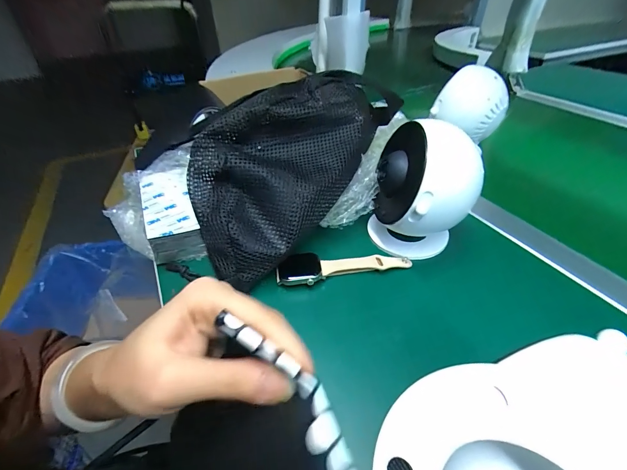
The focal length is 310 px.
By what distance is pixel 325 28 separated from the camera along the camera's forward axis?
490mm

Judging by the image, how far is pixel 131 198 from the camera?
0.349 metres

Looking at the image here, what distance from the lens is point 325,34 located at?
504 mm

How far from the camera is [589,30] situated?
4.684ft

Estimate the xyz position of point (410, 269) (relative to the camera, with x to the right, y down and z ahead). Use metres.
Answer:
(0.095, 0.034, 0.304)

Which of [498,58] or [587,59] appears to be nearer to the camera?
[498,58]

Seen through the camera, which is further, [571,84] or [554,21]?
[554,21]

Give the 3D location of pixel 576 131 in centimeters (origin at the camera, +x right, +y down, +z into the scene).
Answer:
(53.4, -21.1, 62.6)

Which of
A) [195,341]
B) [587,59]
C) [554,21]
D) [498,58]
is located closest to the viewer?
[195,341]

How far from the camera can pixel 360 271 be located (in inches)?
11.85

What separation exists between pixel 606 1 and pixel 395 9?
0.969 meters

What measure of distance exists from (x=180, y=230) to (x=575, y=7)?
6.319 ft

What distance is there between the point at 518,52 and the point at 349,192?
2.130ft

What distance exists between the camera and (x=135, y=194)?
34.9cm

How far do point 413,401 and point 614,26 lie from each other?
2109mm

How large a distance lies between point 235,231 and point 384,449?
19.3 centimetres

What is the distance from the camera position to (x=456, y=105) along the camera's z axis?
425 mm

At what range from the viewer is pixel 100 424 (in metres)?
0.224

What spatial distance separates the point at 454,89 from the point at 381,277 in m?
0.302

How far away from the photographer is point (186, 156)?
37.3 cm

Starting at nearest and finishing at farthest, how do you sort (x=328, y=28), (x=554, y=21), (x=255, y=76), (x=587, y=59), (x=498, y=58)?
1. (x=328, y=28)
2. (x=255, y=76)
3. (x=498, y=58)
4. (x=587, y=59)
5. (x=554, y=21)

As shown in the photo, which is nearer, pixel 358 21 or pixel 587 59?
pixel 358 21

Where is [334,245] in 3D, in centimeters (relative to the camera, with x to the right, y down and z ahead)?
(2.4, 1.2, 34.4)
